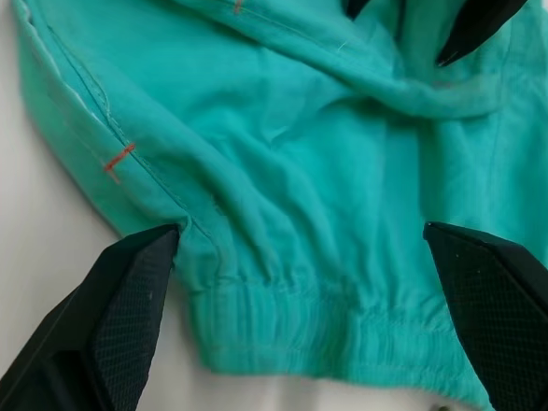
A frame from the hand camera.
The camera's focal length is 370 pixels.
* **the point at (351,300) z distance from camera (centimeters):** 13.9
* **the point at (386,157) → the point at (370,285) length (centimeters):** 5.4
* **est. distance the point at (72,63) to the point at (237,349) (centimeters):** 9.9
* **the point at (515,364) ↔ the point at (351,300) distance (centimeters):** 7.3
